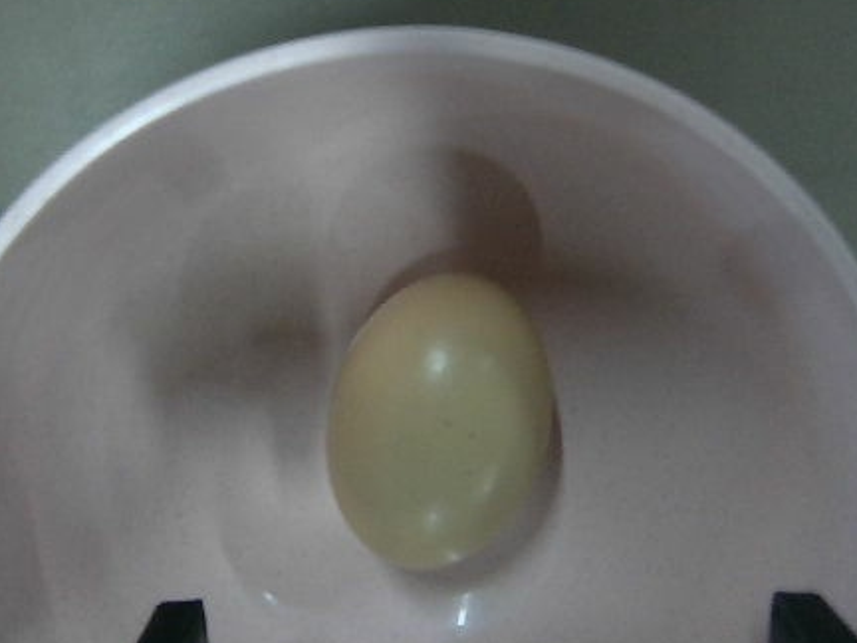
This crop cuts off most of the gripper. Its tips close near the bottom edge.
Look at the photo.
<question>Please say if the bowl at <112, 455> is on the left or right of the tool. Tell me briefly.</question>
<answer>Left for the bowl at <112, 455>.</answer>
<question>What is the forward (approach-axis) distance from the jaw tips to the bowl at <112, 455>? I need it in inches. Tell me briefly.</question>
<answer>Roughly 0.5 inches ahead of the tips.</answer>
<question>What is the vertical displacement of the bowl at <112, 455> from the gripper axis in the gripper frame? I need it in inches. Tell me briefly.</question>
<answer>Approximately 1.0 inches up.</answer>
